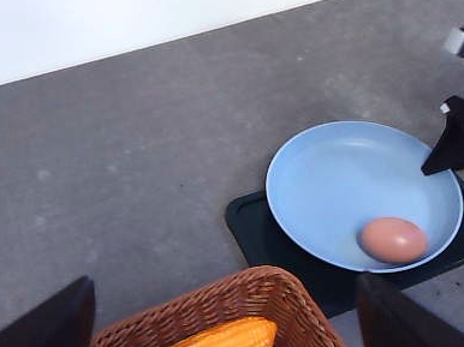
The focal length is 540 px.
(1) Which is narrower when measured in real life, the pinkish-brown egg or the blue plate at (340, 175)?
Solution: the pinkish-brown egg
(2) As the camera sees it, how much left or right, up or down, and forward or back does the pinkish-brown egg at (391, 240) need to travel to get to the blue plate at (340, 175)?
Solution: 0.028 metres to the left, 0.060 metres up, 0.112 metres forward
